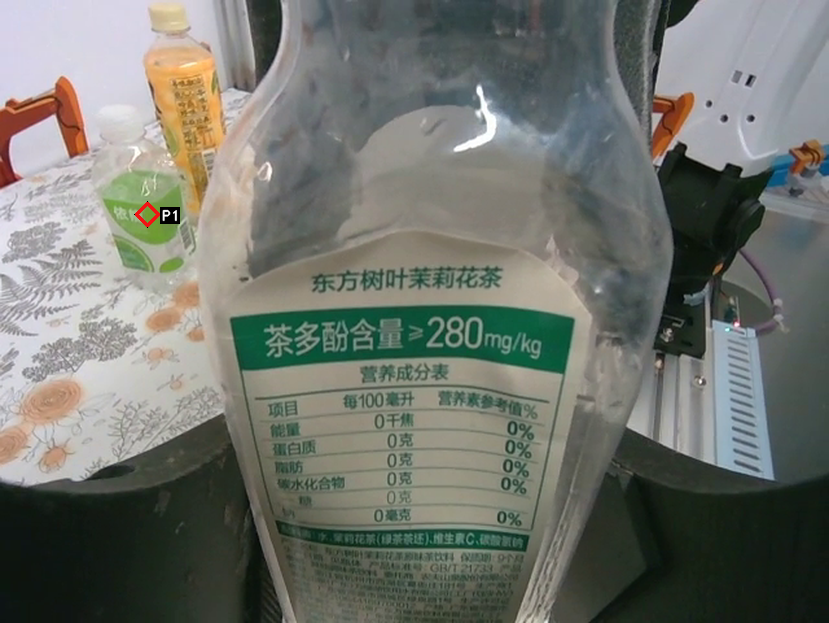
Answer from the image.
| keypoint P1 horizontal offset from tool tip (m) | left by 0.23 |
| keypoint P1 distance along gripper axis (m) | 0.25 |
